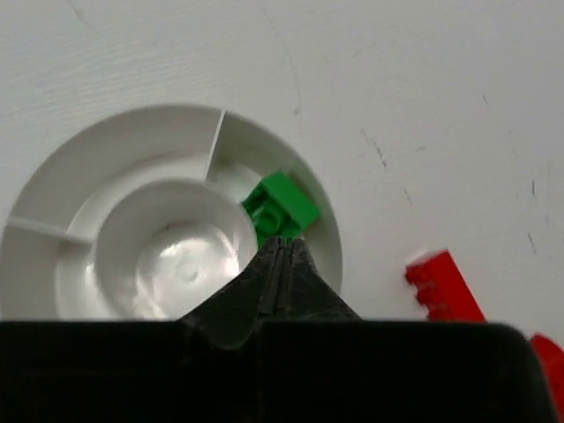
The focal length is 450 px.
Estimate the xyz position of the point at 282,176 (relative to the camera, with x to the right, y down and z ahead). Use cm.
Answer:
(0.0, -1.7, 21.3)

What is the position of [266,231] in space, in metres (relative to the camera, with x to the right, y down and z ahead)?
(-0.007, 0.010, 0.218)

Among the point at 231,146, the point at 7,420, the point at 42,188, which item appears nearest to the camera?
the point at 7,420

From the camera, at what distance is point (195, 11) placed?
32.4 cm

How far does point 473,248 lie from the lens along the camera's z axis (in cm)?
32.0

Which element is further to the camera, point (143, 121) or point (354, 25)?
point (354, 25)

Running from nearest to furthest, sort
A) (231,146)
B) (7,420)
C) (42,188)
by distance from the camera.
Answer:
(7,420), (42,188), (231,146)

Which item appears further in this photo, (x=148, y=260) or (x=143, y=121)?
(x=148, y=260)

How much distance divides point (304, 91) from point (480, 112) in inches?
5.63

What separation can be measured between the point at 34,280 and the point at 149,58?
177mm

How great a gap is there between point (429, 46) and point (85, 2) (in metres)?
0.259

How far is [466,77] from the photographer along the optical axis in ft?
1.145

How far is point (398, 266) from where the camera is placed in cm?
30.9

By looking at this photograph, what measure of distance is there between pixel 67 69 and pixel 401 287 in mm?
270

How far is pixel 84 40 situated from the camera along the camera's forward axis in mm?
307

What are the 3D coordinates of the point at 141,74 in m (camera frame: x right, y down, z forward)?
(-0.096, -0.094, 0.309)

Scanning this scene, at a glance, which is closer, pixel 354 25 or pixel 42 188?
pixel 42 188

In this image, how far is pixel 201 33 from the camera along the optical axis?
0.321 m

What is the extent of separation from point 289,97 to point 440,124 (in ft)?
0.390

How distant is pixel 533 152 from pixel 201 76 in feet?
0.865

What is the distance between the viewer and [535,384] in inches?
1.21

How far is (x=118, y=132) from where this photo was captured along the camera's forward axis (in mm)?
215

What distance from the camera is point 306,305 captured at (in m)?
0.088
